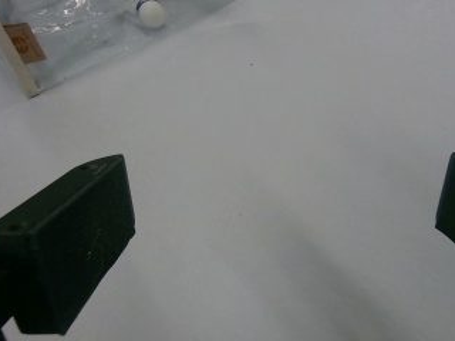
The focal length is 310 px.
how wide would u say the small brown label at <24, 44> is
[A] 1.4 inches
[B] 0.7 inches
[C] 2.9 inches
[B] 0.7 inches
